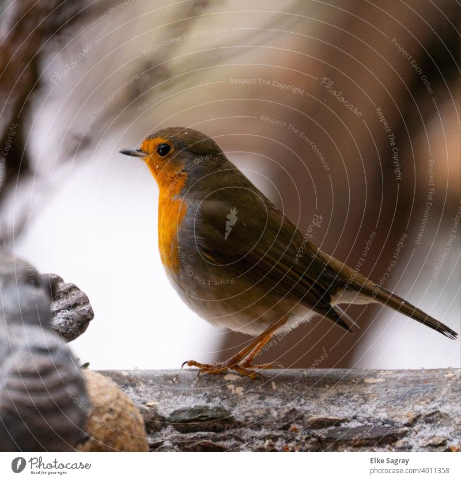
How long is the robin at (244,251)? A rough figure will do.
13 centimeters, roughly.

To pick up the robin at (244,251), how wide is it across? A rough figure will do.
About 6 centimeters, judging by the image.

